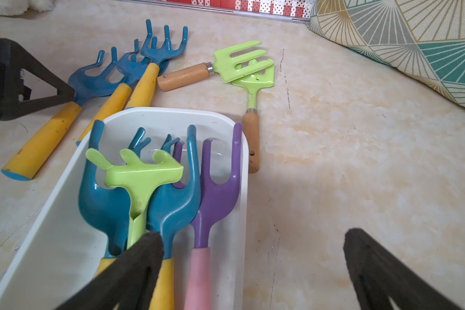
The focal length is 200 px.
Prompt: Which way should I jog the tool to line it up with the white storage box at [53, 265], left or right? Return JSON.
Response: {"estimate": "left"}

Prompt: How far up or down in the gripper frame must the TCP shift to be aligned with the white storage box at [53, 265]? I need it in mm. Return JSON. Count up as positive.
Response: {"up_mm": -76}

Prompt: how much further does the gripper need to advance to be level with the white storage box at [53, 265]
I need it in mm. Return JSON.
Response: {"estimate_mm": 36}

